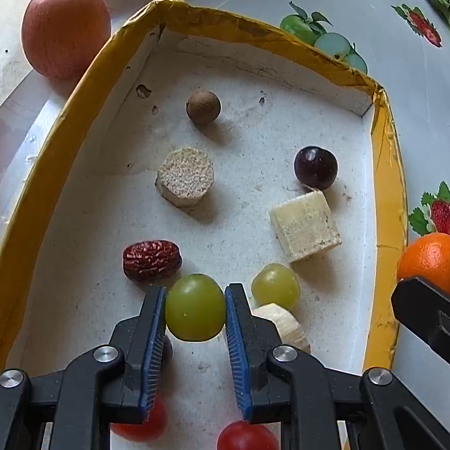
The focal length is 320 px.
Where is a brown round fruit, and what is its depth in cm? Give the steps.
Position in the image: (203, 107)
Opposite edges: (190, 120), (215, 94)
Size in pixels = √((215 - 190)² + (120 - 94)²) = 36 px
Real size ≈ 2.2 cm
Distance from the camera = focal length · real size / size in pixels = 320 · 2.2 / 36 = 19.6 cm
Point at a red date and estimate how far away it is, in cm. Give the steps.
Position in the image: (152, 260)
Opposite edges: (122, 267), (180, 254)
Size in pixels = √((180 - 122)² + (267 - 254)²) = 59 px
Real size ≈ 2.9 cm
Distance from the camera = focal length · real size / size in pixels = 320 · 2.9 / 59 = 15.7 cm
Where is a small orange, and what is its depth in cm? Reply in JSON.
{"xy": [435, 263], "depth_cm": 9.0}
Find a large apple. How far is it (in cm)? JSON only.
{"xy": [66, 30], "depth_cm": 17.0}
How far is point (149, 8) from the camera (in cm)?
17.7
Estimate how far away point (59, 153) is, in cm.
14.3
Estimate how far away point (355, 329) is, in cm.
16.4
